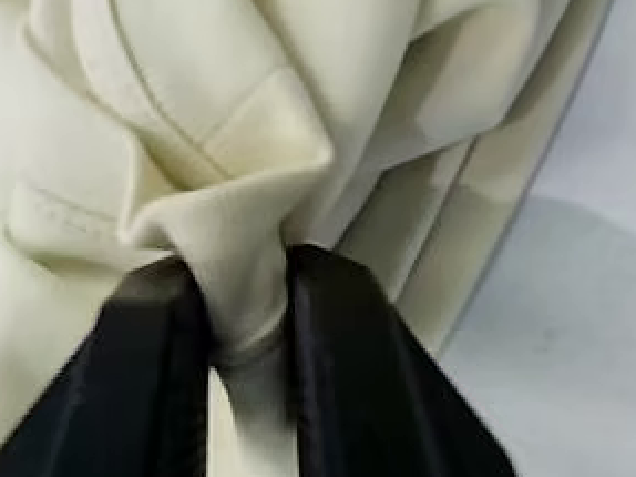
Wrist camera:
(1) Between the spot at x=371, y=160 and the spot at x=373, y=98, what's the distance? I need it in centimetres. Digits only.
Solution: 1.5
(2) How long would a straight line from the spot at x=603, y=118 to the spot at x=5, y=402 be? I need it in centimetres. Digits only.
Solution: 10.6
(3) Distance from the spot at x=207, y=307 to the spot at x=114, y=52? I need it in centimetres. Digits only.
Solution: 3.9
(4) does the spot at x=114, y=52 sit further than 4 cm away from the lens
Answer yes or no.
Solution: yes
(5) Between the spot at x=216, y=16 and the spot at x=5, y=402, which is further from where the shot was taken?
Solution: spot at x=5, y=402
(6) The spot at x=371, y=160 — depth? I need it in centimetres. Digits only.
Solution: 10.3
